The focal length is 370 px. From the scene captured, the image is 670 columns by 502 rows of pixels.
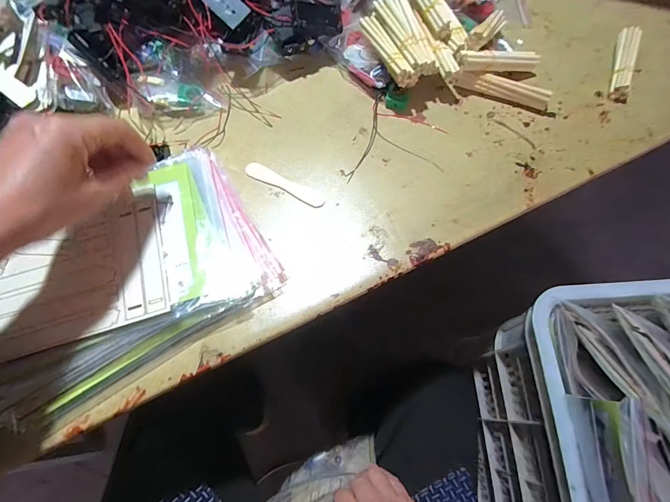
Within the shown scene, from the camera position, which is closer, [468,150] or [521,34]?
[468,150]

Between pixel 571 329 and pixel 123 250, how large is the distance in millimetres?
462

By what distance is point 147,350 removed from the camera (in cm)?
30.8

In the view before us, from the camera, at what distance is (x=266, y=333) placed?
1.051ft

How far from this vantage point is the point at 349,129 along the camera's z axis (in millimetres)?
404

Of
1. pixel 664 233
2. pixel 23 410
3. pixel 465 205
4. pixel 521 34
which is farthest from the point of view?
pixel 664 233

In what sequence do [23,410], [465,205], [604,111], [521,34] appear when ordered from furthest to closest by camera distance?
1. [521,34]
2. [604,111]
3. [465,205]
4. [23,410]

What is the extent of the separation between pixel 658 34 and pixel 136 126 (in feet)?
2.110

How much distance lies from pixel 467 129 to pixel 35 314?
0.442m

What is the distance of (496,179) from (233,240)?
0.888 ft

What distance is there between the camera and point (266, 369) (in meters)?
0.958

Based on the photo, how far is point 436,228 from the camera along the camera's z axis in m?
0.356

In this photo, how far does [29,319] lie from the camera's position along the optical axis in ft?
0.962

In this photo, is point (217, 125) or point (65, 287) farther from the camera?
point (217, 125)

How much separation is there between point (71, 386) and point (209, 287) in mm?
130

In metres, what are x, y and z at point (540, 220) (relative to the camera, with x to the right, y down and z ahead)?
(0.696, -0.104, 1.243)

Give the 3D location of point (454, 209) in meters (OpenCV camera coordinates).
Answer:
(0.119, -0.042, 0.366)

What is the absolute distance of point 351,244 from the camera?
351mm

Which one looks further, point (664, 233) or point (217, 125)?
point (664, 233)

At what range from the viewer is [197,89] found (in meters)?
0.415

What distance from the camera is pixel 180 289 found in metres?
0.302

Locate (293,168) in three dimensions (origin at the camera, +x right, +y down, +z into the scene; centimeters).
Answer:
(-4.4, -8.7, 38.8)

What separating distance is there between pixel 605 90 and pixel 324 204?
0.349 m
